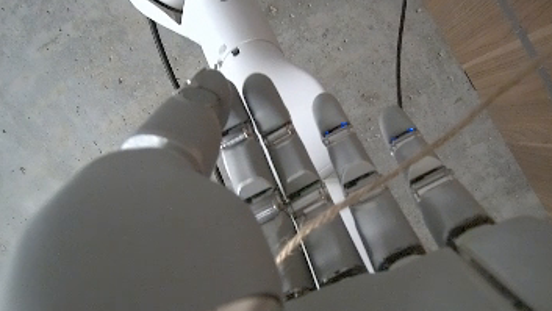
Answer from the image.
Tell me how far into the scene point (x=164, y=14) sits, measured from the camera. In cm, please. Tell me briefly. The depth is 35.2 centimeters.
Which is closer to where the photo was taken from, point (x=540, y=111) or point (x=88, y=69)? Tell me briefly. I'd say point (x=540, y=111).
Find the distance between point (x=432, y=111) and the camera. In cm, please. Tell me briefly. Roughly 71.7 centimeters.
depth from camera for point (x=491, y=8)
In cm, please. Tell me briefly. Roughly 52.1 centimeters from the viewpoint.
Is the separation between point (x=7, y=103) and the camera under 130 centimeters? (yes/no) Yes
Kindly provide the distance between point (x=491, y=8) and point (x=164, y=14). In cm, please. Tell me briefly. Around 46.7 centimeters, point to point.
